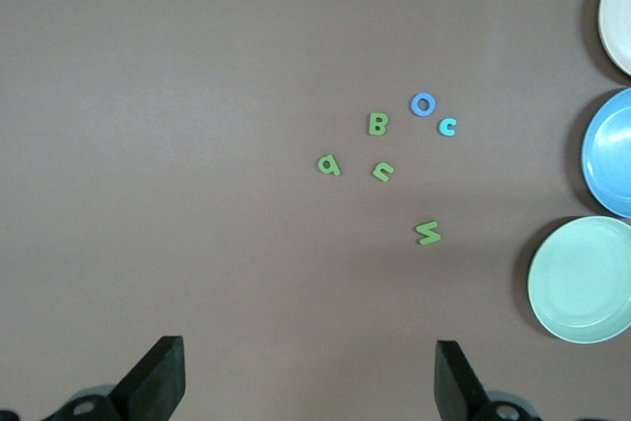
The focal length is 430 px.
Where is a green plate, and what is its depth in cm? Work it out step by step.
Location: (591, 271)
Edge pixels: (591, 217), (591, 342)
Size in pixels = 342 - 217 = 125 px
Physical size: about 19.6 cm
Depth = focal length * physical size / size in pixels = 430 * 19.6 / 125 = 67.4 cm
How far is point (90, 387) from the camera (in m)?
0.632
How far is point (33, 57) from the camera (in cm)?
57.5
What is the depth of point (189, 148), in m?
0.602
